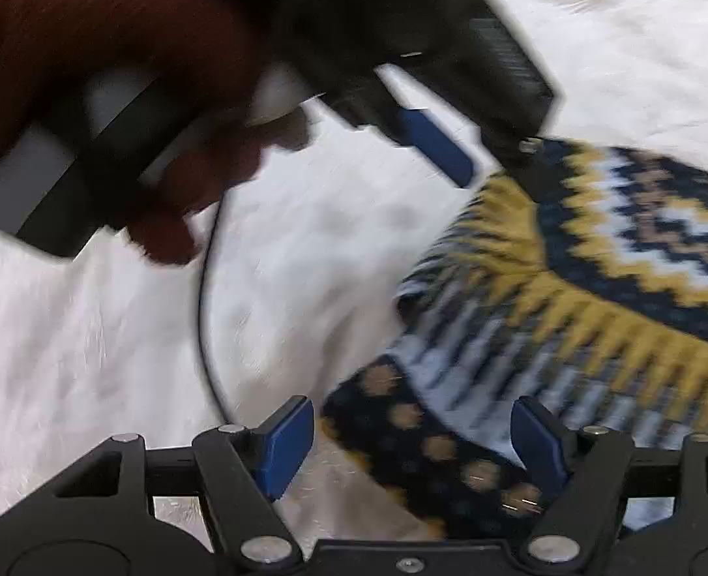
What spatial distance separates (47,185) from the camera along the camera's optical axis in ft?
0.398

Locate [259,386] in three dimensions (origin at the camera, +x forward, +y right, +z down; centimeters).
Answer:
(25.4, -5.1, 5.2)

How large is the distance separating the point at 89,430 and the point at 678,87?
498 millimetres

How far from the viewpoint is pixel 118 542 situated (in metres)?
0.055

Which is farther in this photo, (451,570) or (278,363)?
(278,363)

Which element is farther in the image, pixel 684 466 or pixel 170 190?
pixel 170 190

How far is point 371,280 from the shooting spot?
273 mm

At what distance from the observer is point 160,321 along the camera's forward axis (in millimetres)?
314

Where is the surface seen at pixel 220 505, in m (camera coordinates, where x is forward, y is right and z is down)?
(0.069, -0.022, 0.033)

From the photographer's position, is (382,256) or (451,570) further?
(382,256)

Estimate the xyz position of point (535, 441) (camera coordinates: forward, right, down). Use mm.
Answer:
(104, 42, 36)

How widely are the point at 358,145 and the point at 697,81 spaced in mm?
286

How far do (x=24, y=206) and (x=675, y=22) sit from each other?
54.3 centimetres

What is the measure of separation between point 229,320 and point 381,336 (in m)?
0.099

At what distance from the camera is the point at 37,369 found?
0.319 meters

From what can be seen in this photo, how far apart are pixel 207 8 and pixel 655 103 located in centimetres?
32.4

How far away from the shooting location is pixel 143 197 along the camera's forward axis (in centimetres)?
14.0

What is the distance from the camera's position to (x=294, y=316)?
0.905 feet

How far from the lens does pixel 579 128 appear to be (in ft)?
0.977

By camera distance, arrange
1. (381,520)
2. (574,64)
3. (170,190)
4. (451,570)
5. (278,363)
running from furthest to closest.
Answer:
(574,64)
(278,363)
(381,520)
(170,190)
(451,570)

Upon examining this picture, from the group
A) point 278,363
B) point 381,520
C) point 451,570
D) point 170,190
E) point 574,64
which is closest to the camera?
point 451,570

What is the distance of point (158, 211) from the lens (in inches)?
5.88
